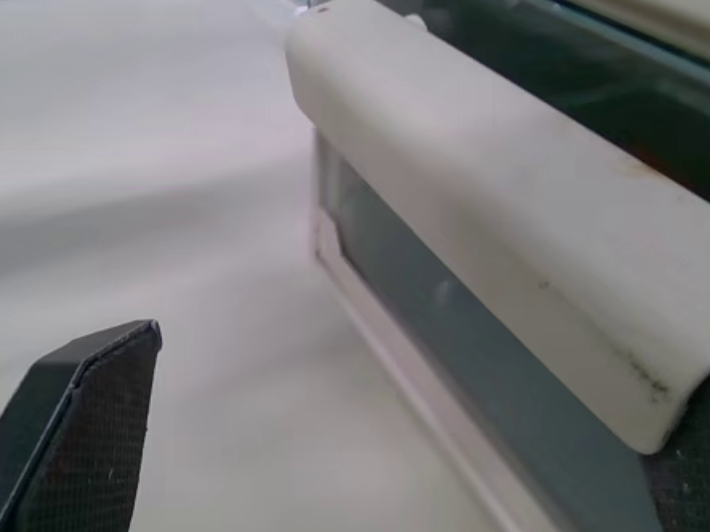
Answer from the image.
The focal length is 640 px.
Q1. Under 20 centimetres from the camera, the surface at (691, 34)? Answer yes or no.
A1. Yes

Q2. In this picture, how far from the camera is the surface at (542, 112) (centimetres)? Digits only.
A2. 12.0

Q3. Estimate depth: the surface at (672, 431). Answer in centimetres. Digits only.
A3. 8.5

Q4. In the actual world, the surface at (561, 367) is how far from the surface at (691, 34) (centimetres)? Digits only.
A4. 6.6

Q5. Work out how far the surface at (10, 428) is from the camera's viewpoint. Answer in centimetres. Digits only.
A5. 6.3

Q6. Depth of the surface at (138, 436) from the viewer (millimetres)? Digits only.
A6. 87

